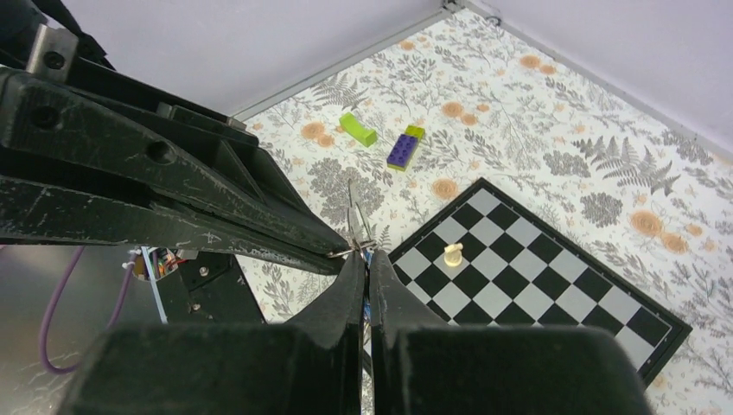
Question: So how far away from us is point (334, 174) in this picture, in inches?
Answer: 25.5 in

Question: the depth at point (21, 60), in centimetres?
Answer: 16.2 cm

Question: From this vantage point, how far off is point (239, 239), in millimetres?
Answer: 146 mm

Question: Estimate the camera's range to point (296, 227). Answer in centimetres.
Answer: 15.1 cm

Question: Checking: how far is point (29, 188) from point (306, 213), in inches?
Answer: 3.8 in

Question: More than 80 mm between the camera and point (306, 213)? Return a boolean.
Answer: true

